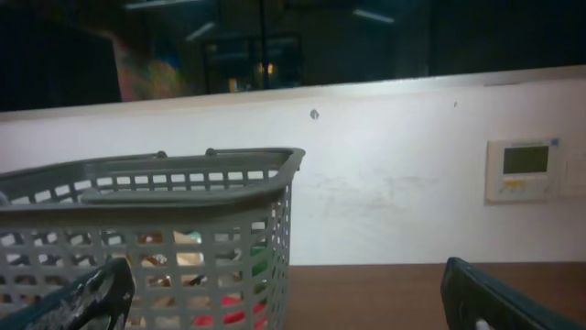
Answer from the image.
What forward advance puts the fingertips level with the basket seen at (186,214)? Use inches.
about 5.4 in
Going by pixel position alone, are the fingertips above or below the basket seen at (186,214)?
below
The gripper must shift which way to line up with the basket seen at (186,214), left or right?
left
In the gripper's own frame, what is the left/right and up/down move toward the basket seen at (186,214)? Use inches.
left: 3.5 in, down: 2.9 in
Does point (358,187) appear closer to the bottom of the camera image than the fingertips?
no
